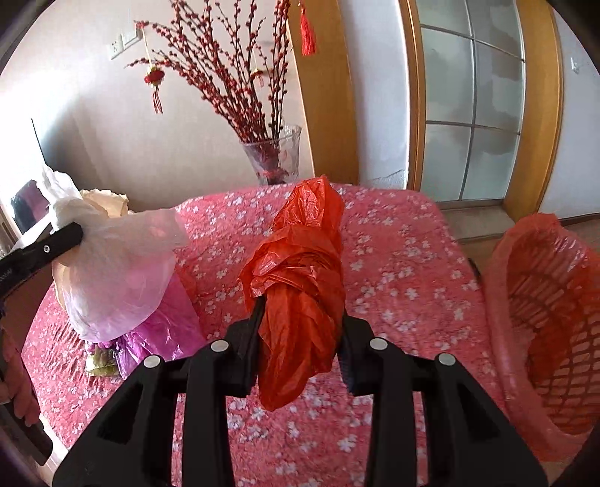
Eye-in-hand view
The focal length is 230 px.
Prompt: Can you measure pixel column 407, row 349 to pixel column 287, row 374?
(A) 22 cm
(B) 11 cm
Response: (B) 11 cm

Prompt: Along the viewing direction, how far away is pixel column 387, row 324?
(A) 2 cm
(B) 16 cm
(C) 4 cm
(D) 8 cm
Response: (B) 16 cm

Prompt: How far apart are pixel column 387, row 324 and pixel column 366, row 175 in real space, point to point?
(A) 128 cm
(B) 76 cm
Response: (B) 76 cm

Prompt: I'd like to know the distance between pixel column 257, row 306 and pixel column 317, row 171.
(A) 115 cm
(B) 77 cm
Response: (B) 77 cm

